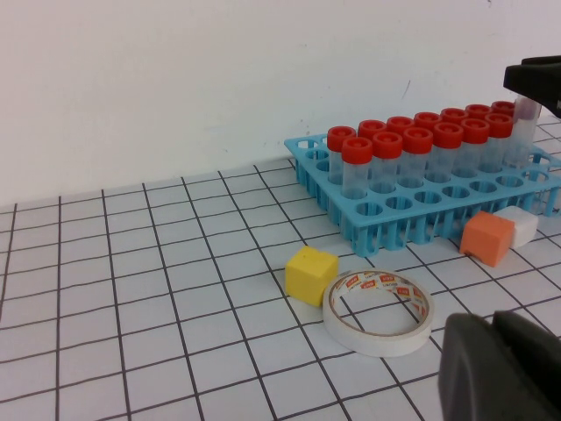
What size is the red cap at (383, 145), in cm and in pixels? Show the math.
Physical span ≈ 2.7 cm
Opposite edges: (372, 145), (401, 145)
Span in the image = 401 - 372 = 29 px
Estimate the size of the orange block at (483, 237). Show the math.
Physical span ≈ 4.4 cm
Opposite edges: (464, 230), (508, 246)
Span in the image = sqrt((508 - 464)^2 + (246 - 230)^2) = 47 px
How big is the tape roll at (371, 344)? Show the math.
Physical span ≈ 8.8 cm
Opposite edges: (323, 306), (431, 320)
Span in the image = sqrt((431 - 323)^2 + (320 - 306)^2) = 109 px
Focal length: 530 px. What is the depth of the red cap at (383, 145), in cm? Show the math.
Depth = focal length * physical span / span in the image = 530 * 2.7 / 29 = 49.3 cm
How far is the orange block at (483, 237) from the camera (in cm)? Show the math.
Depth = focal length * physical span / span in the image = 530 * 4.4 / 47 = 49.6 cm
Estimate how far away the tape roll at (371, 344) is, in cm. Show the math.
Depth = focal length * physical span / span in the image = 530 * 8.8 / 109 = 42.8 cm
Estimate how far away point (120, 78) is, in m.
0.59
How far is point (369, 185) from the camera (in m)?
0.55
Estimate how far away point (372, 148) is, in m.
0.51
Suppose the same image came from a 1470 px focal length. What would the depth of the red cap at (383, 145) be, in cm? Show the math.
Depth = focal length * physical span / span in the image = 1470 * 2.7 / 29 = 136.9 cm
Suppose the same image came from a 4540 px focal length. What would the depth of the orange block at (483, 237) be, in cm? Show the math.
Depth = focal length * physical span / span in the image = 4540 * 4.4 / 47 = 425.0 cm
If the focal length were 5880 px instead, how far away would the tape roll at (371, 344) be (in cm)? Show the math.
Depth = focal length * physical span / span in the image = 5880 * 8.8 / 109 = 474.7 cm
